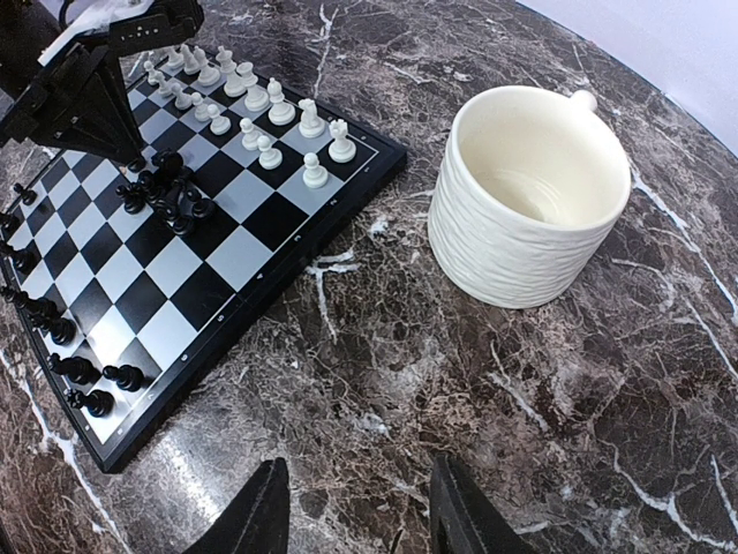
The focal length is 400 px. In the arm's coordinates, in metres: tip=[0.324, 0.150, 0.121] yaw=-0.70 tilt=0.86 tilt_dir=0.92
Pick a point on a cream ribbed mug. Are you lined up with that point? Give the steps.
Cream ribbed mug: at (525, 196)
Where the gripper would land if lowered straight down: (372, 459)
Offset right in the picture ~ 0.094 m
Offset up in the picture ~ 0.142 m
Picture right, in the arm's axes = (cos(yaw), sin(yaw)) = (cos(-0.70), sin(-0.70)) = (0.765, -0.644)
Picture up, in the arm's axes = (-sin(yaw), cos(yaw)) = (0.644, 0.765)
Move = offset right * picture right + offset up * picture up = 0.094 * (0.765, -0.644) + 0.142 * (0.644, 0.765) = (0.163, 0.048) m
Goal = tip + move = (0.324, 0.150) + (0.163, 0.048) = (0.487, 0.198) m
Distance to move = sqrt(0.163**2 + 0.048**2) = 0.170 m
Lined up (within 0.02 m)? 0.170 >= 0.02, so no
